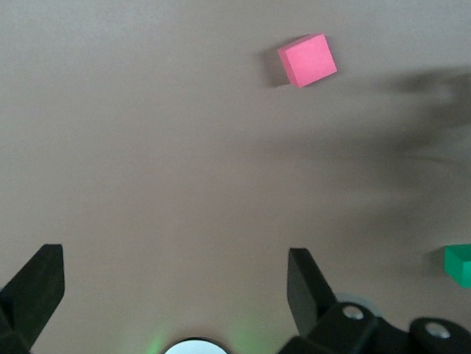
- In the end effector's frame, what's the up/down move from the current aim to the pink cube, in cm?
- 12.3 cm up
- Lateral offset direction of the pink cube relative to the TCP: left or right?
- right
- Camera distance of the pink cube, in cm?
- about 54.8 cm
